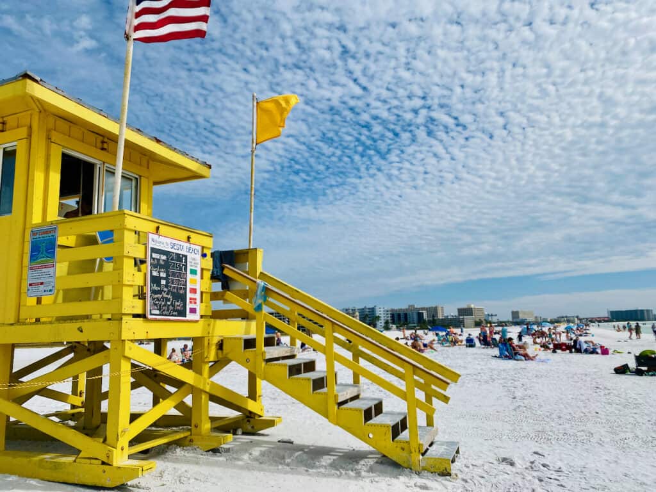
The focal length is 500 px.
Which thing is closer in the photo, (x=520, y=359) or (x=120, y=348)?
(x=120, y=348)

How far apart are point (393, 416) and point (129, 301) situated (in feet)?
12.2

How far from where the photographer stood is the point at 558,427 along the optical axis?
930 centimetres

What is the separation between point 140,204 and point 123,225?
9.16ft

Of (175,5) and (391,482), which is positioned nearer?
(391,482)

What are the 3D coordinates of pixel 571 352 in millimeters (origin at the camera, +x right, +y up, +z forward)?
(13288, -5780, 27156)

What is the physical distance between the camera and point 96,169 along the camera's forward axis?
7379mm

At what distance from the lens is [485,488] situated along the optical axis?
18.2 ft

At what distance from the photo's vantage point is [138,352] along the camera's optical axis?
5.68 meters

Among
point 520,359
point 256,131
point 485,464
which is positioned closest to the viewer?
point 485,464

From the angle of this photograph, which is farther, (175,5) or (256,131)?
(256,131)

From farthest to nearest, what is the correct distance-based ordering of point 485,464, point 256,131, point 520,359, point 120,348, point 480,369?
point 520,359, point 480,369, point 256,131, point 485,464, point 120,348

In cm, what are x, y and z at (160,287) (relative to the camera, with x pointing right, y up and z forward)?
(-203, -51, 604)

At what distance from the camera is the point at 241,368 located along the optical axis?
22.0 meters

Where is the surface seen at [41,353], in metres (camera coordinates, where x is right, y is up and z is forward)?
(-20.65, -7.77, 35.88)

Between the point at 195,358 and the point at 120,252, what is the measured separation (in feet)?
6.78

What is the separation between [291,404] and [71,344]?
5747 mm

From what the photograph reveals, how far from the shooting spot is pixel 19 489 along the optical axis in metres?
5.03

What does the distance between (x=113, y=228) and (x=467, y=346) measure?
1225 inches

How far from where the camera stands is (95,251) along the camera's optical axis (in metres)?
5.74

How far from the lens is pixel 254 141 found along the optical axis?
996cm

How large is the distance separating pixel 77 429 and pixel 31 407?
4919mm

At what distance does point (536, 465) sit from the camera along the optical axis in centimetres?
652
